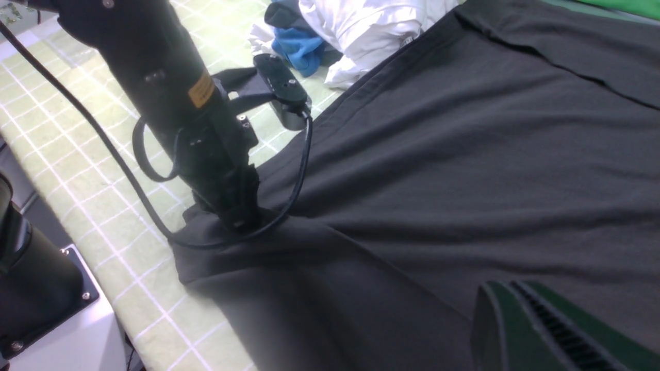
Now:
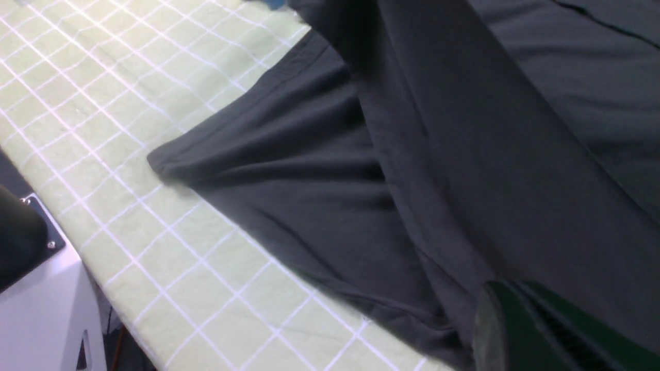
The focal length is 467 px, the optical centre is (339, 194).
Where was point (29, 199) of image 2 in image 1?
[67, 250]
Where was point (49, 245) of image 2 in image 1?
[84, 296]
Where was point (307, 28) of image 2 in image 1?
[337, 94]
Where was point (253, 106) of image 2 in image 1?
[284, 167]
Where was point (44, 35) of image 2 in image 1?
[91, 95]
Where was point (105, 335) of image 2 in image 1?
out of view
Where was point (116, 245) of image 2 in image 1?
[148, 298]
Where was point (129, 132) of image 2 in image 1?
[167, 188]
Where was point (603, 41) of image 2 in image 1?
[623, 112]
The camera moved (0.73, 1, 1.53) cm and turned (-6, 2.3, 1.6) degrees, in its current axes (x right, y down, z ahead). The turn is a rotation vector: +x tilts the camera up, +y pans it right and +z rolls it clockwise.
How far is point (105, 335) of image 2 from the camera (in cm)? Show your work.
Same point in image 1: out of view, so can't triangulate
Depth by eye ≈ 44.5 cm
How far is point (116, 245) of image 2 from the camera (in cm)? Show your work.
Same point in image 1: (148, 298)
Lens distortion: small
Without the rotation = (148, 298) rotated by (6, -2.3, -1.6) degrees = (132, 254)
Shift in x = 132 - 116 = 16 px
Pixels from centre = 132 - 339 = -207 px
Depth = (focal length · move right - pixels from centre · move ahead) / shift = (467 · 0.73 - (-207) · 1.53) / 16 = (340.91 - (-316.71)) / 16 = 657.62 / 16 = 41.1 cm
